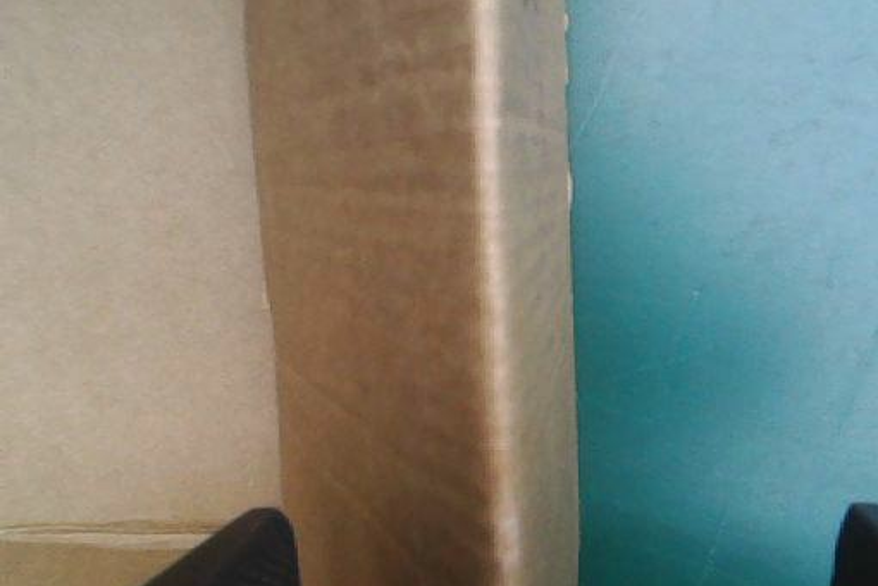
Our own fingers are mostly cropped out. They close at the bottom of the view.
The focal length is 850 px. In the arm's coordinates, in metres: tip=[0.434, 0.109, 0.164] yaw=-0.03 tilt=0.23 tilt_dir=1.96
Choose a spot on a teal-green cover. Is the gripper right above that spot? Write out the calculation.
Teal-green cover: at (839, 168)
Spot straight below the gripper: (586, 429)
Gap right in the picture ≈ 0.054 m
Gap up in the picture ≈ 0.061 m
Picture right, in the arm's axes = (cos(yaw), sin(yaw)) = (cos(-0.03), sin(-0.03)) = (1.000, -0.030)
Picture up, in the arm's axes = (-sin(yaw), cos(yaw)) = (0.030, 1.000)
Move = gap right × picture right + gap up × picture up = 0.054 × (1.000, -0.030) + 0.061 × (0.030, 1.000) = (0.056, 0.059) m
Target = tip + move = (0.434, 0.109) + (0.056, 0.059) = (0.490, 0.168) m
Distance to move = √(0.056² + 0.059²) = 0.081 m
Lined up (within 0.02 m)? 0.081 ≥ 0.02, so no
